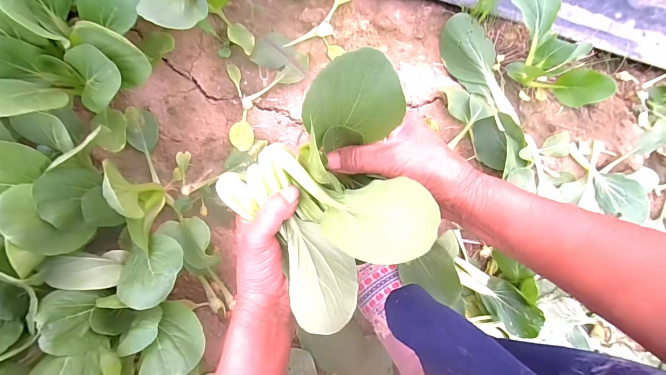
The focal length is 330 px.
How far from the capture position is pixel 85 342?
313mm

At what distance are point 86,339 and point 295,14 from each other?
0.45m

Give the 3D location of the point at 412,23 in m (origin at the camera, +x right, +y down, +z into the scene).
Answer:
(0.118, -0.244, 0.494)

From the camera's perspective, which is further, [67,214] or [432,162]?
[67,214]

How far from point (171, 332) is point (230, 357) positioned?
0.293 feet

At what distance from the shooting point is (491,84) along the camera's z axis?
0.48 m

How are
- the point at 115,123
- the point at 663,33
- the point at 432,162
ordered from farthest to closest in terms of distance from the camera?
the point at 663,33 → the point at 115,123 → the point at 432,162

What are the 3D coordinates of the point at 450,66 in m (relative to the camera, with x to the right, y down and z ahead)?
(0.175, -0.180, 0.495)

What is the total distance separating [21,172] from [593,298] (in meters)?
0.50

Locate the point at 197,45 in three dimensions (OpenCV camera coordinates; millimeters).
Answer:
(-180, -188, 440)

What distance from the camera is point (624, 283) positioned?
0.23 meters

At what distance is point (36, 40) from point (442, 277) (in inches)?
19.67

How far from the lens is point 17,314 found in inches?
12.91

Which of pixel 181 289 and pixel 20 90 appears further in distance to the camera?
pixel 181 289

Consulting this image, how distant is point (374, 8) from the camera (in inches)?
19.22

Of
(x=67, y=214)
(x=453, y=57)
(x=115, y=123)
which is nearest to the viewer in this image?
(x=67, y=214)

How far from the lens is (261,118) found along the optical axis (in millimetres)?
451

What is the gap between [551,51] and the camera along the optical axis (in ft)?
1.48

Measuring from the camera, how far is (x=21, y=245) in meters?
0.28

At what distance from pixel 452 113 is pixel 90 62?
0.43 metres

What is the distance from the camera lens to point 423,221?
222 mm

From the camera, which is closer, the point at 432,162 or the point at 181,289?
the point at 432,162

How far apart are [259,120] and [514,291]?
16.60 inches
